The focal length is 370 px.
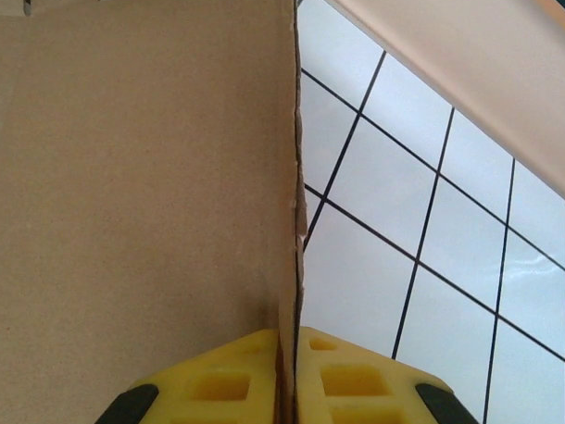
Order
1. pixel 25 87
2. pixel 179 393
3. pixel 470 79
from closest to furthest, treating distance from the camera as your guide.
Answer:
pixel 179 393, pixel 25 87, pixel 470 79

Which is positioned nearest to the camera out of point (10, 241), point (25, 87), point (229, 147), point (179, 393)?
point (179, 393)

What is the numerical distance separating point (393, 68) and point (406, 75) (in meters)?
0.017

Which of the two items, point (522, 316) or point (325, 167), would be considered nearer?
point (325, 167)

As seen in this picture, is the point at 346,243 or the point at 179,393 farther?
the point at 346,243

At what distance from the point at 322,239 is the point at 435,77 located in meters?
0.258

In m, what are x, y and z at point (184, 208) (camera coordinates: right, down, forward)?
(-0.036, -0.001, 0.135)

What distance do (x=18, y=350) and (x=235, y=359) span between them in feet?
0.407

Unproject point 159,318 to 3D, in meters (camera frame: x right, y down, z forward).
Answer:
(-0.043, 0.037, 0.127)

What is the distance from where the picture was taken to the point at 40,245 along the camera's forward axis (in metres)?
0.152

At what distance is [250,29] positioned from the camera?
15.2cm

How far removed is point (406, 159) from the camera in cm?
34.3

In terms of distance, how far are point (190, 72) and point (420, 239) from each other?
0.246 metres

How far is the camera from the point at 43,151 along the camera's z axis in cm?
16.3

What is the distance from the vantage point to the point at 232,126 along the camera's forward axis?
138 millimetres

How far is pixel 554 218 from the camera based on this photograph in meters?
0.425

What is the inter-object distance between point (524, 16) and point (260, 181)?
364 millimetres

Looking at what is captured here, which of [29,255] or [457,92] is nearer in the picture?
[29,255]

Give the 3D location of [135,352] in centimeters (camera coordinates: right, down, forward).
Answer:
(-5.2, 5.0, 12.9)

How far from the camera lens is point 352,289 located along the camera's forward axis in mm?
274

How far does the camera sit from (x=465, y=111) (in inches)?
16.49

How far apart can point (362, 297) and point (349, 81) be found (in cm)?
19.7

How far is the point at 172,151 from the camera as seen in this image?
14.4 cm
